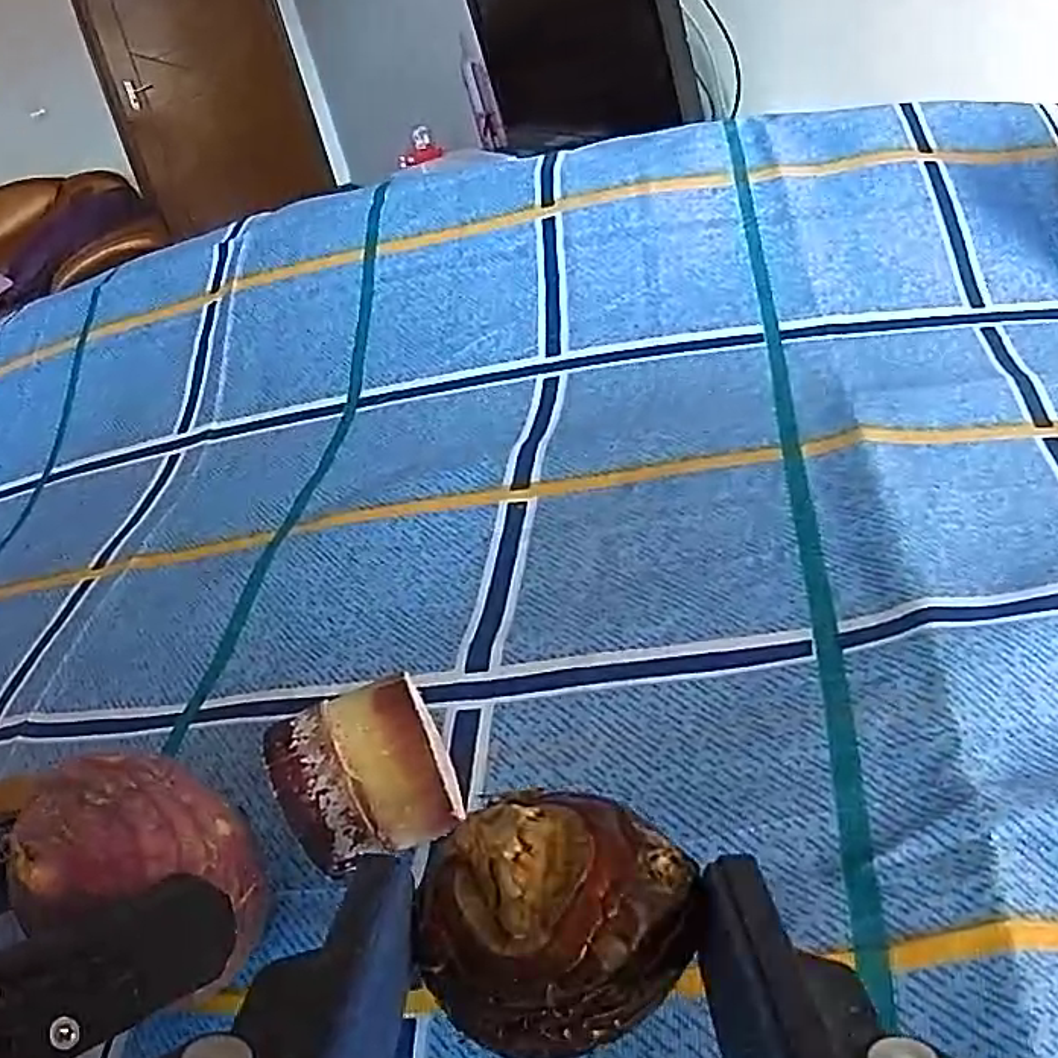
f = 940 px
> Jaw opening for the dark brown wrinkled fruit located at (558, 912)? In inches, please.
1.3in
